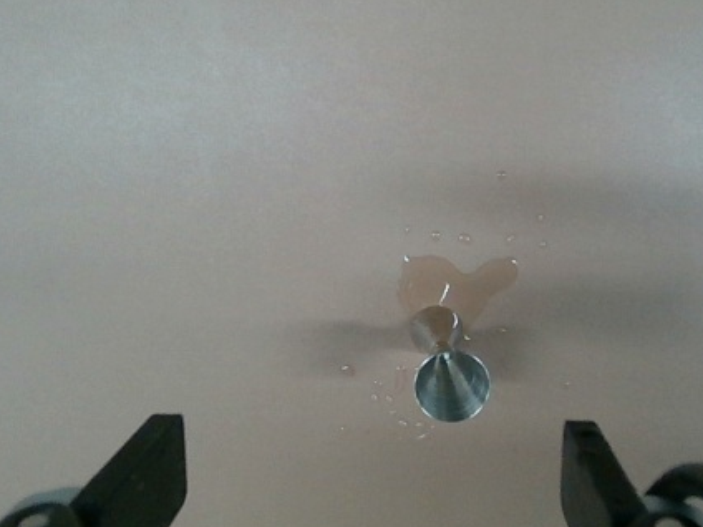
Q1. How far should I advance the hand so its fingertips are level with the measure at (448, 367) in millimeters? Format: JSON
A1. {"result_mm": 244}

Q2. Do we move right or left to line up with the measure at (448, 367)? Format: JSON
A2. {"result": "right"}

